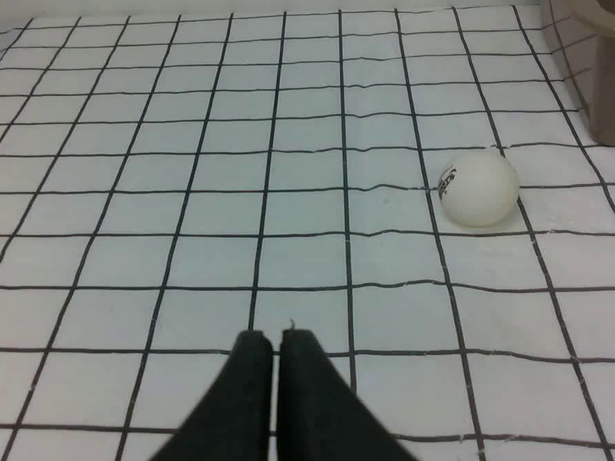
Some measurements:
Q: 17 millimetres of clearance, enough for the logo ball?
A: No
